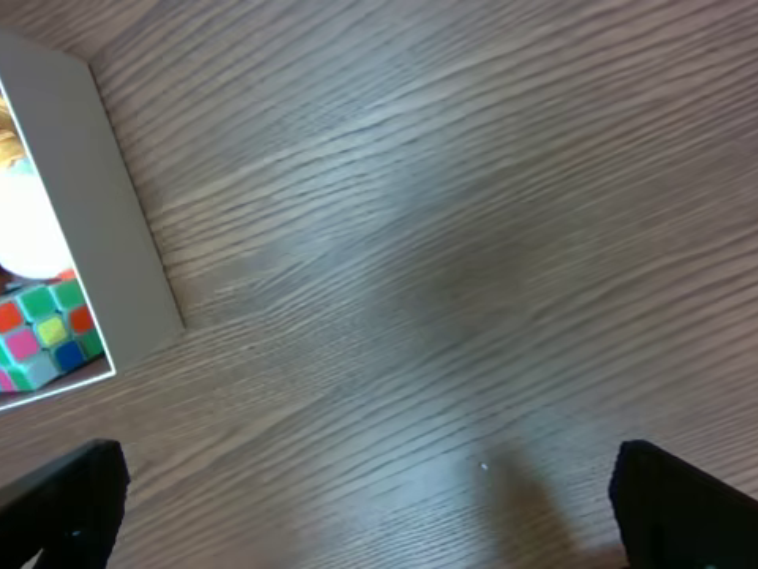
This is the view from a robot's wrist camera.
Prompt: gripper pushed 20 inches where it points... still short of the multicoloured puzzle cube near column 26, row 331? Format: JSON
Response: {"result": false}

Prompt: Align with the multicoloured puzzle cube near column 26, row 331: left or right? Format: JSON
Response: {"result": "left"}

